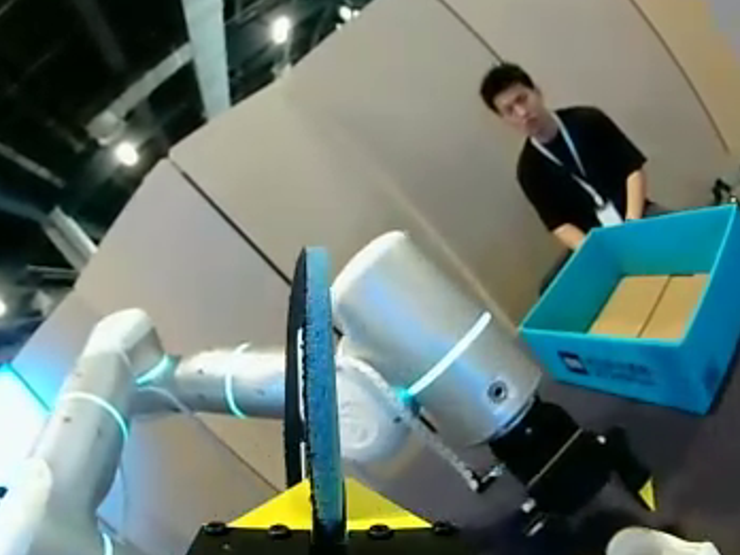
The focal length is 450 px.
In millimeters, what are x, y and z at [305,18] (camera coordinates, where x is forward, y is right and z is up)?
(5425, -814, 3620)

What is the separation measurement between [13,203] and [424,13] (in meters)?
5.435

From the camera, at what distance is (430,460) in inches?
35.88

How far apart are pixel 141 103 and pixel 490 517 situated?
6.347 m

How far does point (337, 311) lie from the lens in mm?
380

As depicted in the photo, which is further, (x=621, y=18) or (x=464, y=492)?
(x=621, y=18)

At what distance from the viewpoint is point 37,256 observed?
5245 millimetres

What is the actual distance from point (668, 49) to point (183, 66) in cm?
562.1

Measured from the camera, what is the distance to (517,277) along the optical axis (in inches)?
81.82

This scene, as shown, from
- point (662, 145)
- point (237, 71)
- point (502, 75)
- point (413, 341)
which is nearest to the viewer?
point (413, 341)

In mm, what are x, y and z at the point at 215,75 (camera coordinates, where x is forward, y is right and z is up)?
(5244, -1963, 2712)

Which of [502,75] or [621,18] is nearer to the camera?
[502,75]

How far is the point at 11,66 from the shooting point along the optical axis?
3098 mm

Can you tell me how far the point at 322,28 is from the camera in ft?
18.030

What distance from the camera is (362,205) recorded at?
1.883 m

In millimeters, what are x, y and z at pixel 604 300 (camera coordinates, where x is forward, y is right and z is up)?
(867, 505, -40)

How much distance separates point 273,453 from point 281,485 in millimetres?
191

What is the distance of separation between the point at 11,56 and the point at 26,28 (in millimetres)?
347

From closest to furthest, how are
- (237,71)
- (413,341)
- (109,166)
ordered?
1. (413,341)
2. (109,166)
3. (237,71)

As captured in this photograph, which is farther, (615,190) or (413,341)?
(615,190)

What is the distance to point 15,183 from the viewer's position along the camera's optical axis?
14.261 feet

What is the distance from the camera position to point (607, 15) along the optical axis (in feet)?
5.554

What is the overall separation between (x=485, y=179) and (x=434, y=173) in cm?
24.0
